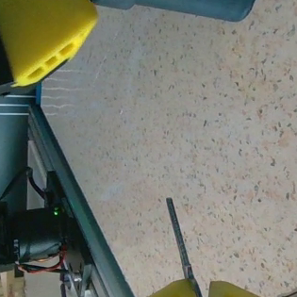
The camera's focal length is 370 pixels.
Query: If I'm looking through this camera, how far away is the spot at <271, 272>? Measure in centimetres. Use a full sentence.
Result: Looking through the camera, the spot at <271, 272> is about 17.1 cm away.
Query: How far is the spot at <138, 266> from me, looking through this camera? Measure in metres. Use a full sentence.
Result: The z-distance from the camera to the spot at <138, 266> is 0.317 m.
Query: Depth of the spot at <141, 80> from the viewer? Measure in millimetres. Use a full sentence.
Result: The spot at <141, 80> lies at roughly 292 mm from the camera.
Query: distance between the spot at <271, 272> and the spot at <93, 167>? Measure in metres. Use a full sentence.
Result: The segment joining the spot at <271, 272> and the spot at <93, 167> has a length of 0.273 m.
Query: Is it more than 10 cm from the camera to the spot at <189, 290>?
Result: no
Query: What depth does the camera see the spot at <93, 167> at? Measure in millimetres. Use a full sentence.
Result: The estimated depth of the spot at <93, 167> from the camera is 414 mm.
